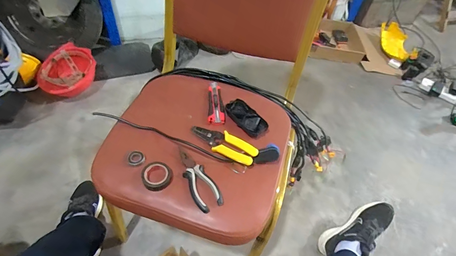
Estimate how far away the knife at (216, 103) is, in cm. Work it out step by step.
Opposite edges: (216, 82), (216, 124)
Actual size parallel to the image plane ≈ 10.4 cm
Size in pixels = 124 - 82 = 42 px
Focal length ≈ 280 px
Distance from the camera = focal length * actual size / size in pixels = 280 * 10.4 / 42 = 69.3 cm
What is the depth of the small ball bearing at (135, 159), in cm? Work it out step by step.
Opposite edges: (127, 158), (145, 158)
Actual size parallel to the image plane ≈ 3.7 cm
Size in pixels = 145 - 127 = 18 px
Distance from the camera = focal length * actual size / size in pixels = 280 * 3.7 / 18 = 57.6 cm
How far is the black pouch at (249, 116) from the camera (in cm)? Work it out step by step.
Opposite edges: (229, 102), (263, 134)
Actual size parallel to the image plane ≈ 11.0 cm
Size in pixels = sqrt((263 - 229)^2 + (134 - 102)^2) = 47 px
Distance from the camera = focal length * actual size / size in pixels = 280 * 11.0 / 47 = 65.5 cm
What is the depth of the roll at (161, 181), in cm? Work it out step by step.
Opposite edges: (141, 176), (173, 176)
Actual size parallel to the image plane ≈ 6.2 cm
Size in pixels = 173 - 141 = 32 px
Distance from the camera = focal length * actual size / size in pixels = 280 * 6.2 / 32 = 54.2 cm
